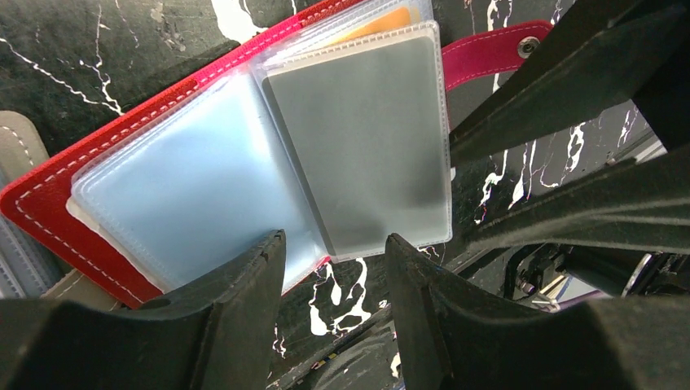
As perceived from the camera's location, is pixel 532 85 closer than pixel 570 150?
Yes

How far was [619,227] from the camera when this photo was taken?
0.117 meters

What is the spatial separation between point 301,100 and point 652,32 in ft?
0.327

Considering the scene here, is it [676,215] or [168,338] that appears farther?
[676,215]

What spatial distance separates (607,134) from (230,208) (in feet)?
1.147

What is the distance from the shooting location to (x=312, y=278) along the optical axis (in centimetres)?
17.7

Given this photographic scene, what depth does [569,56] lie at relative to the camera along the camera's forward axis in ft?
0.320

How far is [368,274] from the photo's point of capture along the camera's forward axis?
0.202m

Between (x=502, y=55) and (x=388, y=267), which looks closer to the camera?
(x=388, y=267)

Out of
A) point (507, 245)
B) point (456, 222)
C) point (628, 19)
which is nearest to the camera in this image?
point (628, 19)

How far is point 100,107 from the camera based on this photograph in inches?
3.97

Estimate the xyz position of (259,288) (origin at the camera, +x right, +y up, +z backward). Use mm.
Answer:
(-25, -27, -100)

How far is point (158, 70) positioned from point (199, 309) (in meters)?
0.077

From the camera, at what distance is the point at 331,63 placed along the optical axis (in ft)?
0.364

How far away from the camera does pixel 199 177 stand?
10.8 centimetres

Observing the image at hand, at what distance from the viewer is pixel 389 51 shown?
108mm

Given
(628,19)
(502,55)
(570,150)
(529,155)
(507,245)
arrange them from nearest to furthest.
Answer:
(628,19) < (507,245) < (502,55) < (529,155) < (570,150)

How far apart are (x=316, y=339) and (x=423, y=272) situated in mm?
122

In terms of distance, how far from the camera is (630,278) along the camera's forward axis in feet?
0.979

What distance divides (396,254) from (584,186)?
58 mm

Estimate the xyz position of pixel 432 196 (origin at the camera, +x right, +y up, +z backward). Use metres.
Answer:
(0.035, -0.001, -0.141)

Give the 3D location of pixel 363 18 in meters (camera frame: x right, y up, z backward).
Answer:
(0.006, 0.057, -0.114)

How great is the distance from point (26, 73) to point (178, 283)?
0.238ft
